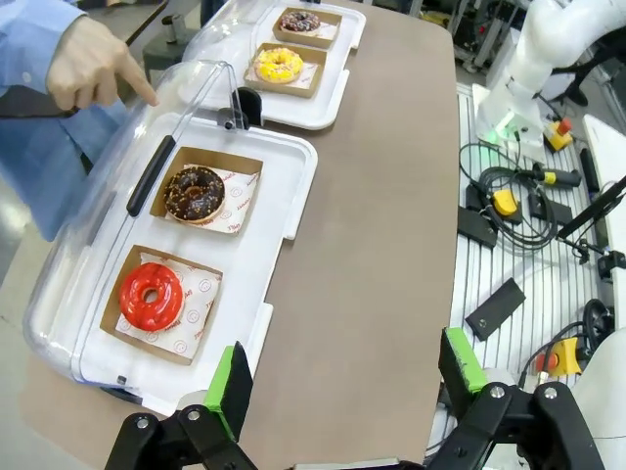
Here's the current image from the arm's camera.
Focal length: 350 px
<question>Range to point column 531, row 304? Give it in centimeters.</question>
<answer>66.5</answer>
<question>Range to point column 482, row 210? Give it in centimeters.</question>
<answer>73.0</answer>
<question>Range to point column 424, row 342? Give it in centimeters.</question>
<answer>47.2</answer>
